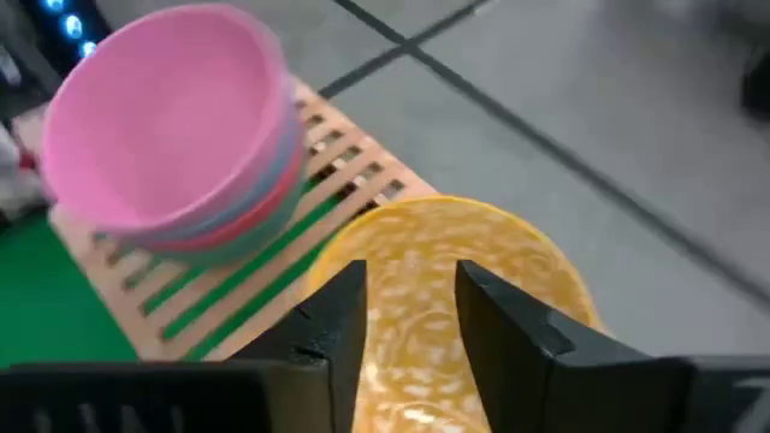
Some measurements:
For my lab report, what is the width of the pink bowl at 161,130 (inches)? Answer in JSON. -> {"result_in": 6.2}
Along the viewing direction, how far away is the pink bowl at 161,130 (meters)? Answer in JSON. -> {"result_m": 0.290}
